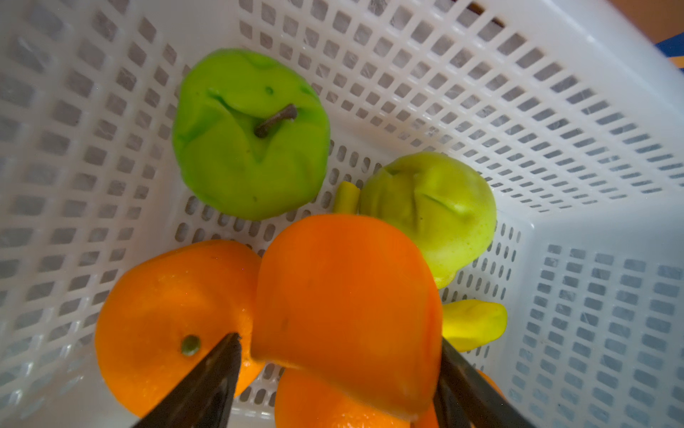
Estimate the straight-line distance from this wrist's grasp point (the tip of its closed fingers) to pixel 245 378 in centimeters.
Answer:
4.8

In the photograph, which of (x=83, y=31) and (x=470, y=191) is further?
(x=470, y=191)

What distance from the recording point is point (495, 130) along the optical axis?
133 mm

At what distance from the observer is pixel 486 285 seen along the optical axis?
0.200 metres

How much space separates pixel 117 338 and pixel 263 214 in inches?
2.76

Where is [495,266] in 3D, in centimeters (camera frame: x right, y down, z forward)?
(13.5, 4.4, 20.2)

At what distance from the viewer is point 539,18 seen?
8.3cm

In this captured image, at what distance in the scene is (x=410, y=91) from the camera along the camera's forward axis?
0.413 ft

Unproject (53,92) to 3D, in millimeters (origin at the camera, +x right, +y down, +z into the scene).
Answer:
(-90, -35, 76)

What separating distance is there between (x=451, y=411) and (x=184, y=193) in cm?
15.7

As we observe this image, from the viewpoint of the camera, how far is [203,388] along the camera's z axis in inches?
2.74

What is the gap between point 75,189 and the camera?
9.2 cm

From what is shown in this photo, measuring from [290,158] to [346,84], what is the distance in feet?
0.206

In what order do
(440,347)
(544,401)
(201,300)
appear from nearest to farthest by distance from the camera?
(440,347) < (201,300) < (544,401)

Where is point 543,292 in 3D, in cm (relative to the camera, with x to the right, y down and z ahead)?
(16.9, 6.2, 19.3)

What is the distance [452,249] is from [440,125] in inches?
2.78

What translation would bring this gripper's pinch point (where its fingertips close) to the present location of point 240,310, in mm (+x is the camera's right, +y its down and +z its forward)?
(-42, -9, 11)

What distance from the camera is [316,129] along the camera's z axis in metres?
0.102

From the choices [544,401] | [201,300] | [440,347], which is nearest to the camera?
[440,347]

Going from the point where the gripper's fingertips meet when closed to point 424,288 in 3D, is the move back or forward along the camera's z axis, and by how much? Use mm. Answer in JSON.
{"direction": "back", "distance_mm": 19}

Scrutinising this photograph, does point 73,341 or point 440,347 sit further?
point 73,341

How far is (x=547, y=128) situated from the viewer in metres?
0.123

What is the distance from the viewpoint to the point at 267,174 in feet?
0.308

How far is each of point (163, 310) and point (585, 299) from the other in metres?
0.263

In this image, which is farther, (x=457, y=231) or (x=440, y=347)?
(x=457, y=231)

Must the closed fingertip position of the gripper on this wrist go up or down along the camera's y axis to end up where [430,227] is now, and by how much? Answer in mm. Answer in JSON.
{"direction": "up", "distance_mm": 43}
